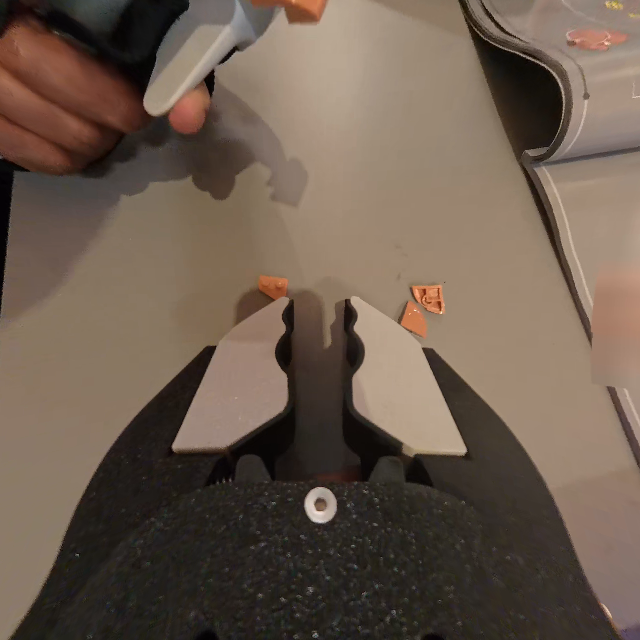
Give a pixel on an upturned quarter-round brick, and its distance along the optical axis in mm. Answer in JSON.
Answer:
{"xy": [428, 298], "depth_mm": 148}

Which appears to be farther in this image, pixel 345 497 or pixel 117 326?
pixel 117 326

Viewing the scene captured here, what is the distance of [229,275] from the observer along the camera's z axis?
155mm

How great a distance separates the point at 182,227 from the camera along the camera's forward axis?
16.1cm

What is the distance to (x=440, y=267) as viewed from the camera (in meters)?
0.156

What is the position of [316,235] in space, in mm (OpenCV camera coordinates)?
(-2, -50, 160)

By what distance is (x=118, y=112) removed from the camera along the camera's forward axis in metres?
0.112

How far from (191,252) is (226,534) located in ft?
0.486

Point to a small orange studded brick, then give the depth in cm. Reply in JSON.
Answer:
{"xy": [273, 285], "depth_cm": 15.2}

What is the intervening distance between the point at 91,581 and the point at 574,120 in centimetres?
23.6

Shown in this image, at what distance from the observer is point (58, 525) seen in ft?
0.423

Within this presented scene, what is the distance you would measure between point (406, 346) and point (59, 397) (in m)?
0.176

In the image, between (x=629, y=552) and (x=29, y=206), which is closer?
(x=629, y=552)

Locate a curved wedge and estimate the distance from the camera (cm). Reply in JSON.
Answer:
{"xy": [414, 318], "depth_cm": 14.6}

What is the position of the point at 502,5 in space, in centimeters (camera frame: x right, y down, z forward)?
(12.6, -21.7, 18.5)

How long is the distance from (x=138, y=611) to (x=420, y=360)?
0.271ft

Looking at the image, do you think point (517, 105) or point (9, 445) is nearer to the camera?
point (9, 445)

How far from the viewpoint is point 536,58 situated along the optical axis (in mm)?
149

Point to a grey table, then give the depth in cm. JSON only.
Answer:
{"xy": [381, 138], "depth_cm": 17.3}

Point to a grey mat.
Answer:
(561, 114)

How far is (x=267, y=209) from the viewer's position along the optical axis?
6.43 inches

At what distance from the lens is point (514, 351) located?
0.146 m
